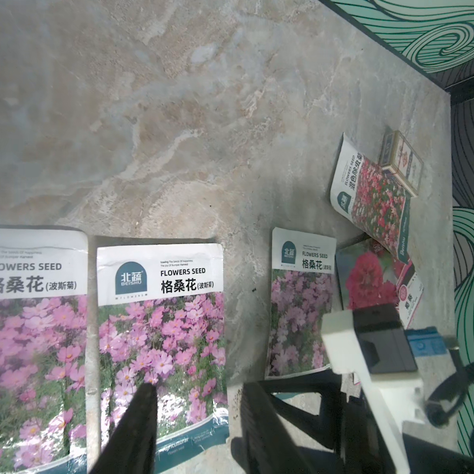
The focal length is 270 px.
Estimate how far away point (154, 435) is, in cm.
8.9
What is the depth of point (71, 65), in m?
0.199
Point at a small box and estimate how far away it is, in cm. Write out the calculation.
Position in the image: (401, 162)
Endpoints: (383, 140), (418, 186)
Size in the image = sqrt((418 - 383)**2 + (186 - 140)**2) = 58 px
True size ~ 9.4 cm
Distance = focal length * true size / size in the image = 270 * 9.4 / 58 = 43.8 cm
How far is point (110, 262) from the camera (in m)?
0.205
